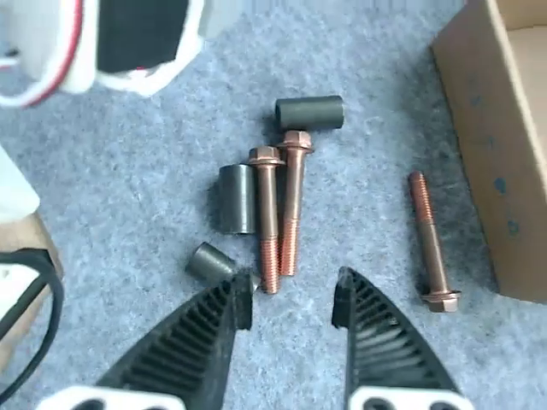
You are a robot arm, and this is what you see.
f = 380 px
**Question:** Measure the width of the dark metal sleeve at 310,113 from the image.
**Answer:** 1.7 cm

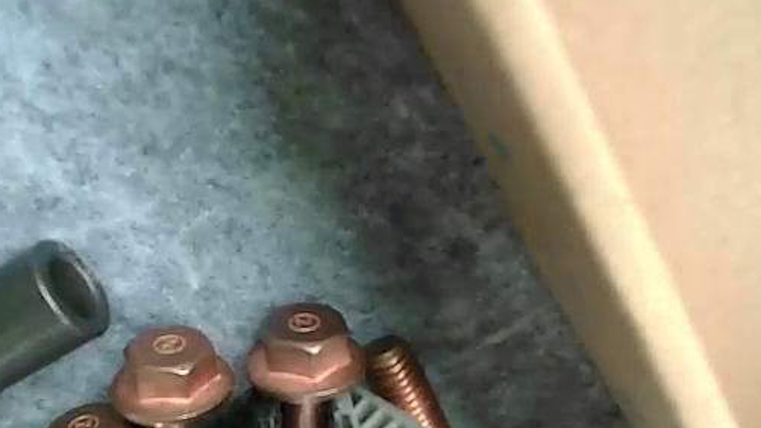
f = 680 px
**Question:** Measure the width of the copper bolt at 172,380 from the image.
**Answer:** 1.8 cm

